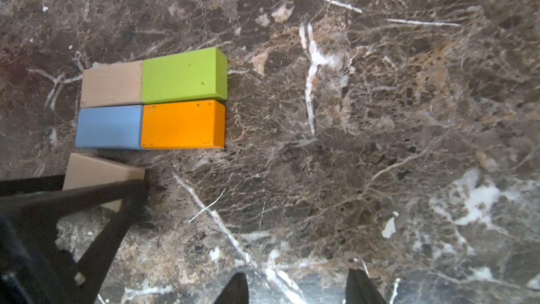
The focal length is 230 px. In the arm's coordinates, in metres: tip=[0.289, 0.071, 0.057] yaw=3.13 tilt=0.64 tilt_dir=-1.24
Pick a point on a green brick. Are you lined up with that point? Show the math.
Green brick: pixel (187, 76)
Going straight down, the gripper lands at: (318, 251)
Error right in the image ~ -0.086 m
Error up in the image ~ 0.104 m
Image right, in the arm's axes = (cos(yaw), sin(yaw)) = (cos(3.13), sin(3.13)) = (-1.000, 0.012)
Image up, in the arm's axes = (-sin(yaw), cos(yaw)) = (-0.012, -1.000)
Move = error right * image right + error up * image up = -0.086 * (-1.000, 0.012) + 0.104 * (-0.012, -1.000) = (0.085, -0.105) m
Goal = tip + move = (0.289, 0.071) + (0.085, -0.105) = (0.374, -0.034) m
Distance to move = sqrt(0.085**2 + (-0.105)**2) = 0.135 m
Lined up (within 0.02 m)? 0.135 >= 0.02, so no
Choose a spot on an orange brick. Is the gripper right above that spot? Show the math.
Orange brick: pixel (185, 125)
Going straight down, the gripper lands at: (318, 251)
Error right in the image ~ -0.087 m
Error up in the image ~ 0.073 m
Image right, in the arm's axes = (cos(yaw), sin(yaw)) = (cos(3.13), sin(3.13)) = (-1.000, 0.012)
Image up, in the arm's axes = (-sin(yaw), cos(yaw)) = (-0.012, -1.000)
Move = error right * image right + error up * image up = -0.087 * (-1.000, 0.012) + 0.073 * (-0.012, -1.000) = (0.086, -0.074) m
Goal = tip + move = (0.289, 0.071) + (0.086, -0.074) = (0.375, -0.003) m
Distance to move = sqrt(0.086**2 + (-0.074)**2) = 0.113 m
Lined up (within 0.02 m)? 0.113 >= 0.02, so no
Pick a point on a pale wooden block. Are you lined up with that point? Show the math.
Pale wooden block: pixel (111, 83)
Going straight down, the gripper lands at: (318, 251)
Error right in the image ~ -0.154 m
Error up in the image ~ 0.106 m
Image right, in the arm's axes = (cos(yaw), sin(yaw)) = (cos(3.13), sin(3.13)) = (-1.000, 0.012)
Image up, in the arm's axes = (-sin(yaw), cos(yaw)) = (-0.012, -1.000)
Move = error right * image right + error up * image up = -0.154 * (-1.000, 0.012) + 0.106 * (-0.012, -1.000) = (0.153, -0.108) m
Goal = tip + move = (0.289, 0.071) + (0.153, -0.108) = (0.442, -0.037) m
Distance to move = sqrt(0.153**2 + (-0.108)**2) = 0.187 m
Lined up (within 0.02 m)? 0.187 >= 0.02, so no
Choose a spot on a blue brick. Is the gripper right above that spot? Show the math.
Blue brick: pixel (109, 127)
Going straight down, the gripper lands at: (318, 251)
Error right in the image ~ -0.152 m
Error up in the image ~ 0.074 m
Image right, in the arm's axes = (cos(yaw), sin(yaw)) = (cos(3.13), sin(3.13)) = (-1.000, 0.012)
Image up, in the arm's axes = (-sin(yaw), cos(yaw)) = (-0.012, -1.000)
Move = error right * image right + error up * image up = -0.152 * (-1.000, 0.012) + 0.074 * (-0.012, -1.000) = (0.151, -0.076) m
Goal = tip + move = (0.289, 0.071) + (0.151, -0.076) = (0.440, -0.005) m
Distance to move = sqrt(0.151**2 + (-0.076)**2) = 0.169 m
Lined up (within 0.02 m)? 0.169 >= 0.02, so no
